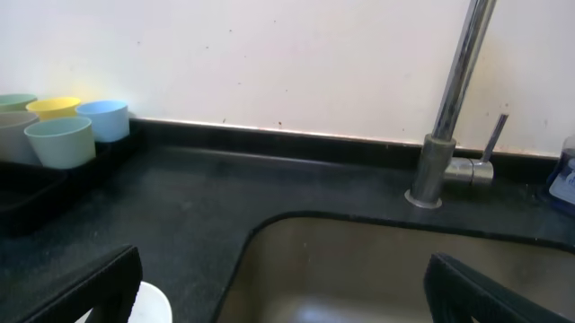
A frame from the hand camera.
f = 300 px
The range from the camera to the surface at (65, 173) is 370 millimetres.
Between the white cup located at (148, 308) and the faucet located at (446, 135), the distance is 379 millimetres.
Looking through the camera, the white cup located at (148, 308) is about 257 millimetres away.
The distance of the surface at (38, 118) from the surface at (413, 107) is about 561 millimetres.
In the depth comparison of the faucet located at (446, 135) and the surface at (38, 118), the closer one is the faucet located at (446, 135).
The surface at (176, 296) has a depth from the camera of 269 millimetres.
